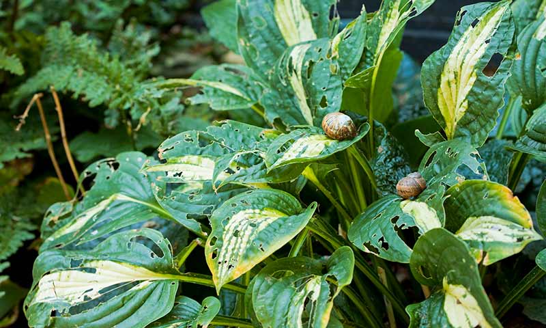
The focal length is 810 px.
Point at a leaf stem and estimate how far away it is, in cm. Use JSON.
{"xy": [359, 263], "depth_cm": 71.7}
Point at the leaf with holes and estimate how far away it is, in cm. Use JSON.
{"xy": [104, 205], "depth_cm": 80.1}
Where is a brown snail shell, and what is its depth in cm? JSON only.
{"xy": [338, 126], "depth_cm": 68.7}
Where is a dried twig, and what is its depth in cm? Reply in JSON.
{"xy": [65, 140], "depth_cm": 99.8}
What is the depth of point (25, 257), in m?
1.05
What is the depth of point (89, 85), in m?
1.01
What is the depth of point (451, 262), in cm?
60.5
